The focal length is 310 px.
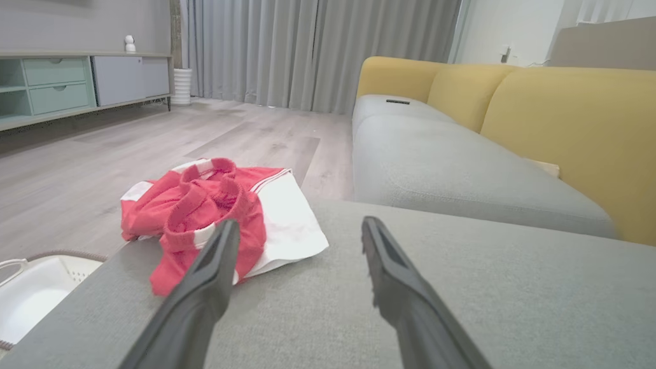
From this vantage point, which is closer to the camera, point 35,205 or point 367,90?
point 35,205

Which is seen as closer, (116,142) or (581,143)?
(581,143)

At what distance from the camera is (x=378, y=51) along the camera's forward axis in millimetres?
3671

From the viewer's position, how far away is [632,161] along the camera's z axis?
0.803 m

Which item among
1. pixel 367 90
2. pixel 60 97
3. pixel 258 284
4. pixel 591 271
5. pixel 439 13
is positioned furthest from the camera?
pixel 439 13

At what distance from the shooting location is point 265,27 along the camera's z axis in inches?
143.18

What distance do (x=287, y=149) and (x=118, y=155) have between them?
1041 millimetres

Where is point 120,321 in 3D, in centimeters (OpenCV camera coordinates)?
(-18.2, 12.1, 24.8)

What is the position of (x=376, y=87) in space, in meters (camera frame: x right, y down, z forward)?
(0.447, -0.899, 2.979)

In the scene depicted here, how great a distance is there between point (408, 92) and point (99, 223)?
8.630ft

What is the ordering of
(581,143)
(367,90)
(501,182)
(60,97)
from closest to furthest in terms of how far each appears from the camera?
(501,182)
(581,143)
(60,97)
(367,90)

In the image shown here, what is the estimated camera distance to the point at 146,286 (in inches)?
11.48

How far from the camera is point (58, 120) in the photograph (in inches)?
82.76

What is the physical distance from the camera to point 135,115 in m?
2.552

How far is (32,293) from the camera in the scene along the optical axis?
56.3cm

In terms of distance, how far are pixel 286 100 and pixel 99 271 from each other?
12.434 feet

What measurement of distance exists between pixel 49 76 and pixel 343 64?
2887 mm

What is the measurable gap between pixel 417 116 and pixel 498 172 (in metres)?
0.926

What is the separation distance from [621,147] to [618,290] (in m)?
0.669

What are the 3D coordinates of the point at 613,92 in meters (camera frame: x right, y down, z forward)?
(0.803, -0.259, 0.925)

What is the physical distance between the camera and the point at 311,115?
11.900ft

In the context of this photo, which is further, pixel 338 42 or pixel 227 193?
pixel 338 42

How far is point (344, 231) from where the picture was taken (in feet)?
1.403
